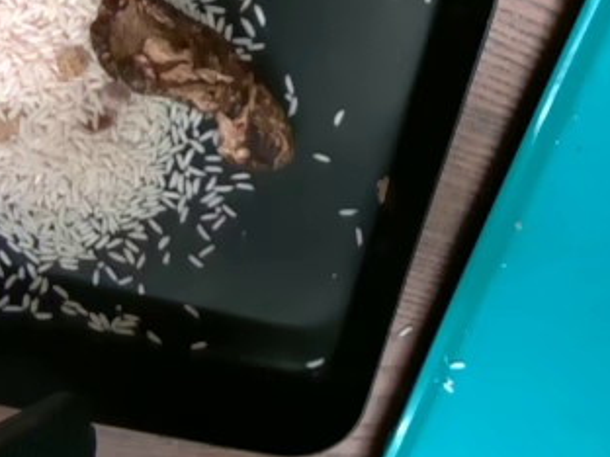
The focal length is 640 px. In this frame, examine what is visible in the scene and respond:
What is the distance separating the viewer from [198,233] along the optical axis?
0.239 m

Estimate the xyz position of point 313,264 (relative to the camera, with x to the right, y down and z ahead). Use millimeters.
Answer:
(4, 13, 242)

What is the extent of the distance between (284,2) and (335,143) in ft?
0.165

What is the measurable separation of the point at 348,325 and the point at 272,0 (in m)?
0.121

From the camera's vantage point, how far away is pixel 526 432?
0.263 metres

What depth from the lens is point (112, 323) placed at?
0.253m

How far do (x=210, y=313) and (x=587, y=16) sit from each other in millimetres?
172

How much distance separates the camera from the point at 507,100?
0.722ft

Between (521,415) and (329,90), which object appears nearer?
(329,90)

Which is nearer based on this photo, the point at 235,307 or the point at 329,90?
the point at 329,90

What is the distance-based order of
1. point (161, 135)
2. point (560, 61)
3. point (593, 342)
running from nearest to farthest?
point (560, 61)
point (161, 135)
point (593, 342)

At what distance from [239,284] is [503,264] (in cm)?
10.1

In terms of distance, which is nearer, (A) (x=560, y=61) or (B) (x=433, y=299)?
(A) (x=560, y=61)

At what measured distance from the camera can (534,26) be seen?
21.1 centimetres

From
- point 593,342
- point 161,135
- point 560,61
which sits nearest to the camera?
point 560,61

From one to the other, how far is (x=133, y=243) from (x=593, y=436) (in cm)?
20.5

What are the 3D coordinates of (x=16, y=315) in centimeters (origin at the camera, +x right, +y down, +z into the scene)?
(-10.5, 3.2, 25.3)

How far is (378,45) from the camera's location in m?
0.214

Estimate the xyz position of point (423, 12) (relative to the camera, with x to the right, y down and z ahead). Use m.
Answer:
(0.040, -0.073, 0.209)

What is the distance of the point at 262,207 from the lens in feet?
0.772

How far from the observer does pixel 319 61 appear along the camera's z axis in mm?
217

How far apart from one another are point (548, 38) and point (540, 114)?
0.097 feet

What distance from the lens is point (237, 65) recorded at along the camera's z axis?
202 millimetres
